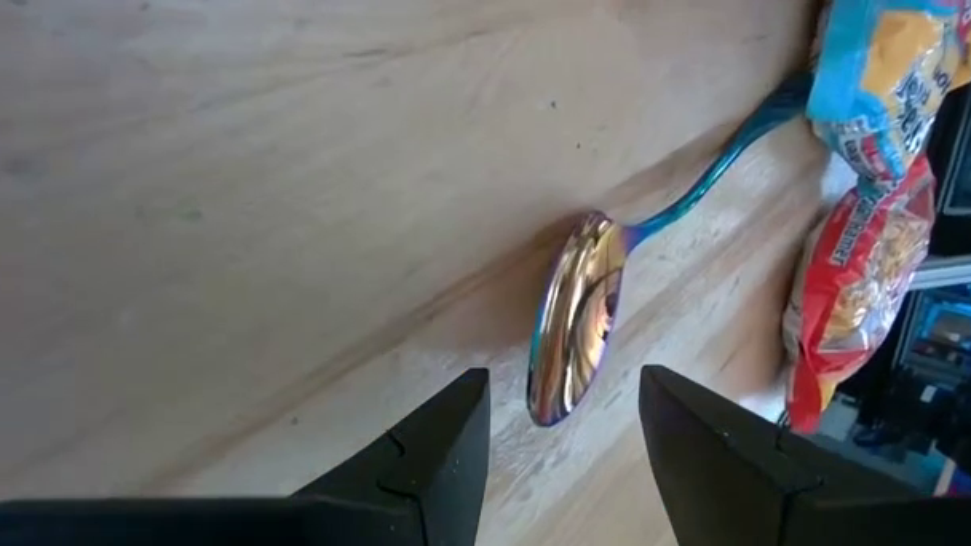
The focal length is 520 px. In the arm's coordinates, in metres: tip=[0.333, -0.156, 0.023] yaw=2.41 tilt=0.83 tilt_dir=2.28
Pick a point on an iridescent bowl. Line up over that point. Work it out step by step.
Iridescent bowl: at (569, 339)
Going straight down, the gripper lands at: (484, 344)
Offset right in the picture ≈ 0.013 m
Offset up in the picture ≈ 0.001 m
Picture right, in the arm's axes = (cos(yaw), sin(yaw)) = (cos(2.41), sin(2.41)) = (-0.744, 0.668)
Picture up, in the arm's axes = (-sin(yaw), cos(yaw)) = (-0.668, -0.744)
Move = offset right × picture right + offset up × picture up = 0.013 × (-0.744, 0.668) + 0.001 × (-0.668, -0.744) = (-0.010, 0.008) m
New position = tip + move = (0.333, -0.156) + (-0.010, 0.008) = (0.323, -0.148) m
Distance to move = √((-0.010)² + 0.008²) = 0.013 m
Lined up before moving (within 0.02 m)? 0.013 < 0.02, so yes
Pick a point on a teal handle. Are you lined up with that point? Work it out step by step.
Teal handle: at (725, 157)
Going straight down, the gripper lands at: (484, 344)
Offset right in the picture ≈ 0.111 m
Offset up in the picture ≈ 0.029 m
Picture right, in the arm's axes = (cos(yaw), sin(yaw)) = (cos(2.41), sin(2.41)) = (-0.744, 0.668)
Picture up, in the arm's axes = (-sin(yaw), cos(yaw)) = (-0.668, -0.744)
Move = offset right × picture right + offset up × picture up = 0.111 × (-0.744, 0.668) + 0.029 × (-0.668, -0.744) = (-0.102, 0.053) m
New position = tip + move = (0.333, -0.156) + (-0.102, 0.053) = (0.231, -0.103) m
Distance to move = √((-0.102)² + 0.053²) = 0.115 m
Lined up (within 0.02 m)? 0.115 ≥ 0.02, so no
